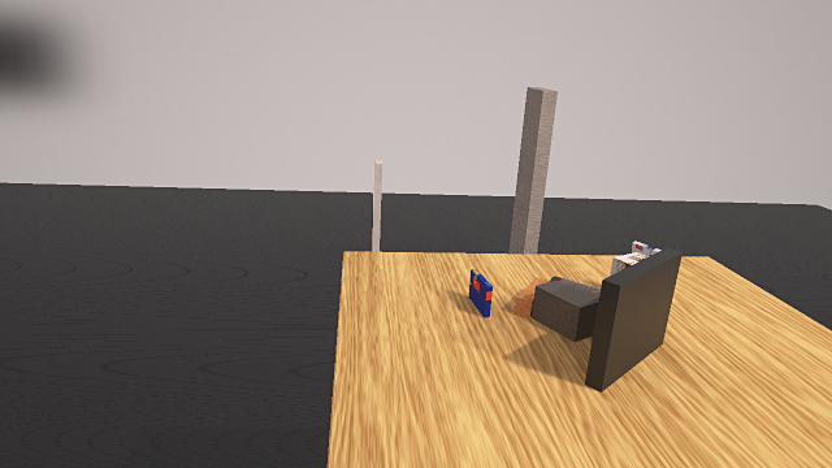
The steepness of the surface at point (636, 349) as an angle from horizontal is 90 deg.
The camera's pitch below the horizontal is 18 deg.
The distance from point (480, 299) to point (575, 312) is 15.4 cm.
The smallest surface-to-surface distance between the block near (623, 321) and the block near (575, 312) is 5.8 cm.
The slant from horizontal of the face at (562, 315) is 90 deg.
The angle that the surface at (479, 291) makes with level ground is 90 deg.
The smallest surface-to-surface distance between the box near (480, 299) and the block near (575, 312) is 6.8 cm.
